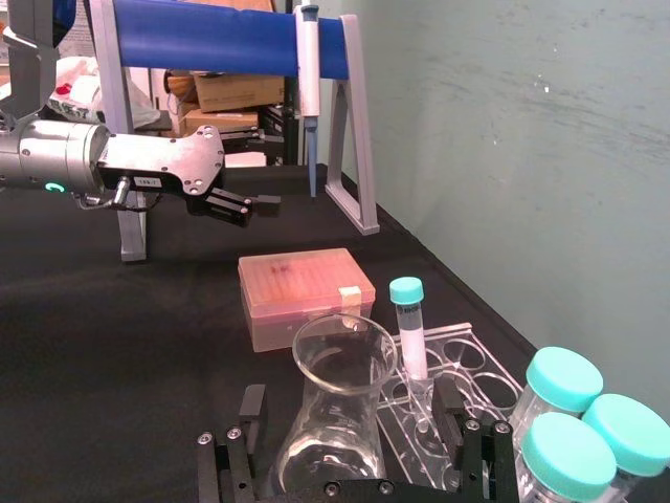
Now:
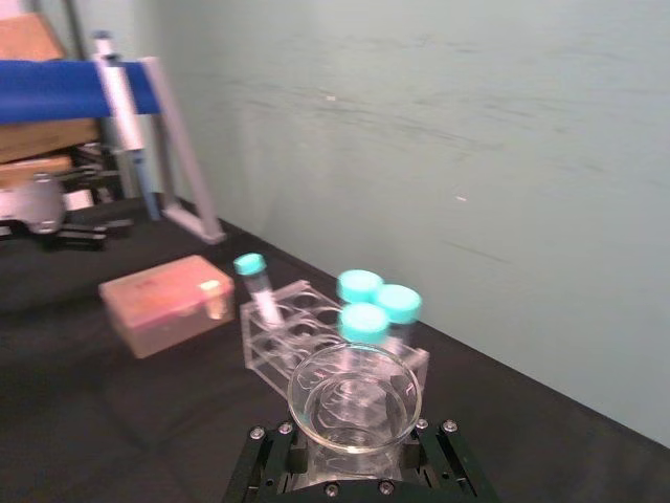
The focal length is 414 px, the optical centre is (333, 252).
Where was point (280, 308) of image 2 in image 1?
[426, 353]
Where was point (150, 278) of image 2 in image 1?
[289, 263]
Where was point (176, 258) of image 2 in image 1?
[323, 241]
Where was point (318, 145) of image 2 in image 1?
[514, 144]
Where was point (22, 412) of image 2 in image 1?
[133, 373]
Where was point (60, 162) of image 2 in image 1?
[252, 119]
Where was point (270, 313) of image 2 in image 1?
[414, 360]
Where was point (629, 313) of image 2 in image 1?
out of view
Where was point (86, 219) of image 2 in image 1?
[251, 178]
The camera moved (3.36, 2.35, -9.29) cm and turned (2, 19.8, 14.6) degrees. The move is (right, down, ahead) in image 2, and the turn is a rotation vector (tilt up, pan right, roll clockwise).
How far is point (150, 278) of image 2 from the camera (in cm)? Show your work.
In image 1: (289, 263)
Lens distortion: small
Without the rotation = (289, 263) rotated by (-2, -19.8, -14.6) degrees = (141, 311)
Disparity in y = 311 - 278 = 33 px
Pixels from centre = 311 - 252 = 59 px
Depth = (focal length * move down - pixels from centre * move ahead) / disparity = (414 * 2.35 - 59 * (-9.29)) / 33 = (972.9 - (-548.11)) / 33 = 1521.01 / 33 = 46.1 cm
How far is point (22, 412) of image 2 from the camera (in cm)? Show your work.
In image 1: (133, 373)
Lens distortion: small
Without the rotation = (133, 373) rotated by (-2, -19.8, -14.6) degrees = (-37, 505)
Disparity in y = 505 - 412 = 93 px
Pixels from centre = 505 - 252 = 253 px
Depth = (focal length * move down - pixels from centre * move ahead) / disparity = (414 * 2.35 - 253 * (-9.29)) / 93 = (972.9 - (-2350.37)) / 93 = 3323.27 / 93 = 35.7 cm
